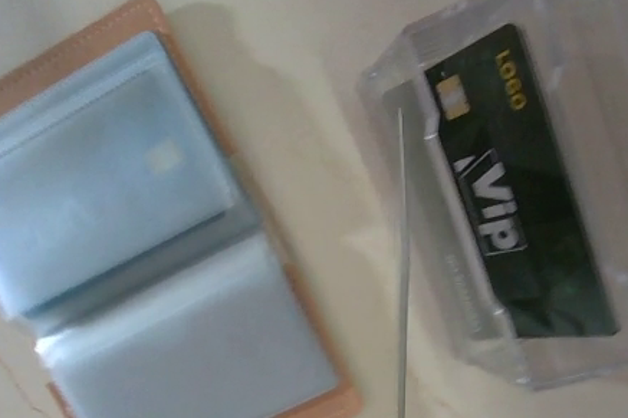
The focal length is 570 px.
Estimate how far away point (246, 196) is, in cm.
19.2
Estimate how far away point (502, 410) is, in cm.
20.3
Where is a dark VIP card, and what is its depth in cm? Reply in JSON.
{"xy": [499, 141], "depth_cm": 15.2}
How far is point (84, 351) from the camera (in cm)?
19.8
